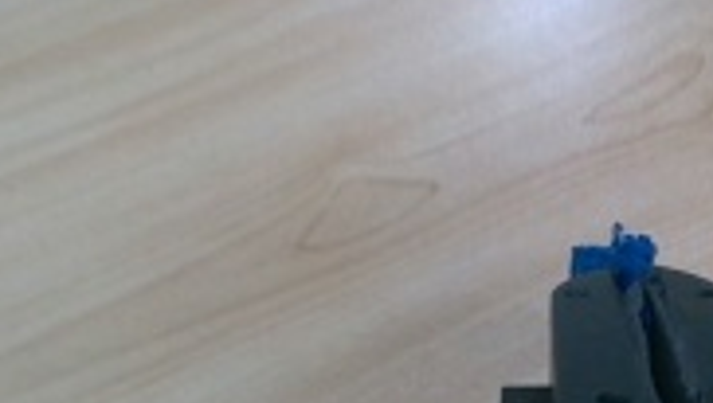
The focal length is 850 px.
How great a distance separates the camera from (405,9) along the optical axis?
0.222 m

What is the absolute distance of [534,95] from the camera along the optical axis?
0.645 ft

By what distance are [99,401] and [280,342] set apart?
33mm

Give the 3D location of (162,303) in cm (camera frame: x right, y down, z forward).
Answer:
(-3.6, 2.0, 17.5)

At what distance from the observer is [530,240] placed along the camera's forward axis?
0.170 metres

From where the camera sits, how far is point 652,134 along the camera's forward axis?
18.4 cm

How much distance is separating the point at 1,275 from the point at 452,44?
0.109 m

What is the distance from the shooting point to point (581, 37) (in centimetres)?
20.8

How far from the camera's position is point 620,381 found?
78mm

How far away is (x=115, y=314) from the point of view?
6.87 inches

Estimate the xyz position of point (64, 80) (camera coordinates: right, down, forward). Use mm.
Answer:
(-66, -27, 221)

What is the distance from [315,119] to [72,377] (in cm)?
7.5

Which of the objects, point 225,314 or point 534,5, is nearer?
point 225,314

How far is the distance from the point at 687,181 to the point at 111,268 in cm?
11.9

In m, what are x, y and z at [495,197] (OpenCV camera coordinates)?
(0.029, -0.001, 0.179)

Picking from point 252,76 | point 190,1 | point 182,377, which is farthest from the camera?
point 190,1

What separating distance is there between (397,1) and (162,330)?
10.4 centimetres

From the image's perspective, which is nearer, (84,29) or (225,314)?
(225,314)

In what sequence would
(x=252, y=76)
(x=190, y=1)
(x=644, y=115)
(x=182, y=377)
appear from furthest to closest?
(x=190, y=1)
(x=252, y=76)
(x=644, y=115)
(x=182, y=377)

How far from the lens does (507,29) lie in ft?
0.697

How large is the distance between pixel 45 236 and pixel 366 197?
0.213 ft

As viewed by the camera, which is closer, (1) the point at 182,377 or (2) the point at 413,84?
(1) the point at 182,377

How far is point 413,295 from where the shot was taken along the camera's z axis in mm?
166
